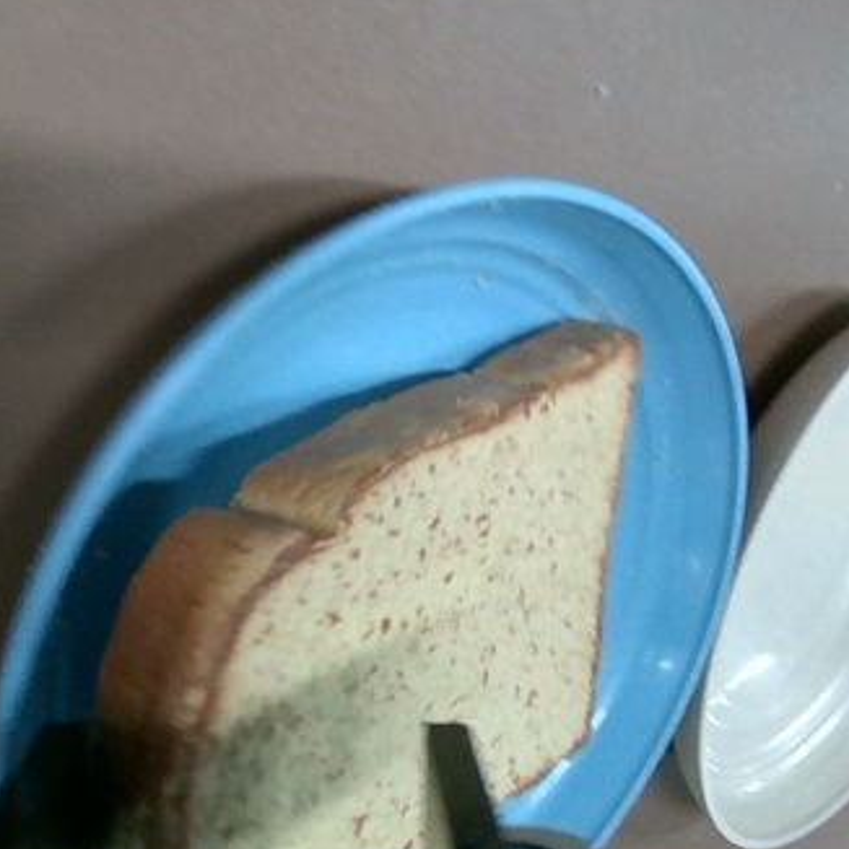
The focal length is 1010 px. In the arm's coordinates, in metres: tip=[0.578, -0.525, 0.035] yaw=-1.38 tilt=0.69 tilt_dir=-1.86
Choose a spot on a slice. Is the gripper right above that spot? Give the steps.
Slice: at (401, 575)
Going straight down, the gripper lands at: (257, 773)
Error right in the picture: about 0.029 m
Error up in the picture: about 0.027 m
Picture right, in the arm's axes = (cos(yaw), sin(yaw)) = (cos(-1.38), sin(-1.38)) = (0.190, -0.982)
Picture up, in the arm's axes = (-sin(yaw), cos(yaw)) = (0.982, 0.190)
Move = error right * picture right + error up * picture up = 0.029 * (0.190, -0.982) + 0.027 * (0.982, 0.190) = (0.032, -0.023) m
Goal = tip + move = (0.578, -0.525) + (0.032, -0.023) = (0.610, -0.548) m
Length of the move = sqrt(0.032^2 + (-0.023)^2) = 0.039 m
Lined up (within 0.02 m)? 0.039 >= 0.02, so no
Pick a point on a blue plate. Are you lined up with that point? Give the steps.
Blue plate: at (447, 276)
Going straight down, the gripper lands at: (257, 773)
Error right in the picture: about 0.064 m
Error up in the picture: about 0.067 m
Picture right, in the arm's axes = (cos(yaw), sin(yaw)) = (cos(-1.38), sin(-1.38)) = (0.190, -0.982)
Picture up, in the arm's axes = (-sin(yaw), cos(yaw)) = (0.982, 0.190)
Move = error right * picture right + error up * picture up = 0.064 * (0.190, -0.982) + 0.067 * (0.982, 0.190) = (0.078, -0.050) m
Goal = tip + move = (0.578, -0.525) + (0.078, -0.050) = (0.656, -0.575) m
Length of the move = sqrt(0.078^2 + (-0.050)^2) = 0.093 m
Lined up (within 0.02 m)? 0.093 >= 0.02, so no
